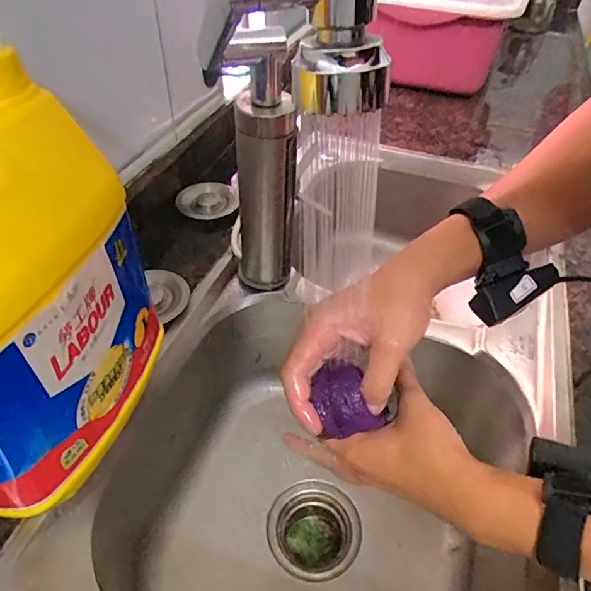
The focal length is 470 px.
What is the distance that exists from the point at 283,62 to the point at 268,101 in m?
0.036

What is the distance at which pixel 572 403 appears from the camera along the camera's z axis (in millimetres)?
459

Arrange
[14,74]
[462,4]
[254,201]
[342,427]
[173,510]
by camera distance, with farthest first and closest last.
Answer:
[462,4]
[173,510]
[254,201]
[342,427]
[14,74]

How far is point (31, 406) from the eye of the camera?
28.5 cm

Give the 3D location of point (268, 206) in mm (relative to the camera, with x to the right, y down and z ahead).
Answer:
(-28, -93, 495)

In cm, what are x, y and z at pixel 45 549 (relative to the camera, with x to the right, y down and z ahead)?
(-18.5, 18.7, 34.8)

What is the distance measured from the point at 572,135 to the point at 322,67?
26.2cm

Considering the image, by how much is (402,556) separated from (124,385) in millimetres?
369

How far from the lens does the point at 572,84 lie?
1.519m

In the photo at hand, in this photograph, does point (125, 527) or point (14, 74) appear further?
point (125, 527)

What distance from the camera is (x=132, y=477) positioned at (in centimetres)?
52.8

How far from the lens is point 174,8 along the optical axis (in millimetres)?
680

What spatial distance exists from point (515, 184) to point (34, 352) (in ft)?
1.202

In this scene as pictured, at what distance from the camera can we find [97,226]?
297 mm

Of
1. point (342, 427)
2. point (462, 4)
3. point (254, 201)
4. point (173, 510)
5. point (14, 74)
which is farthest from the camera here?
point (462, 4)

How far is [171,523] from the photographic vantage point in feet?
1.755

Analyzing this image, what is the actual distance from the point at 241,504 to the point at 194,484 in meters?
0.062

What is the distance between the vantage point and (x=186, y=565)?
51.0 cm

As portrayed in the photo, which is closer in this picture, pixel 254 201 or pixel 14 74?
pixel 14 74

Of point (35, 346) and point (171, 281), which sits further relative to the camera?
point (171, 281)

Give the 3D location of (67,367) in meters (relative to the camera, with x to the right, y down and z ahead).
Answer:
(-0.143, 0.045, 0.296)

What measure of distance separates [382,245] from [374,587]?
0.592 metres

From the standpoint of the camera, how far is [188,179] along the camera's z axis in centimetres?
68.7
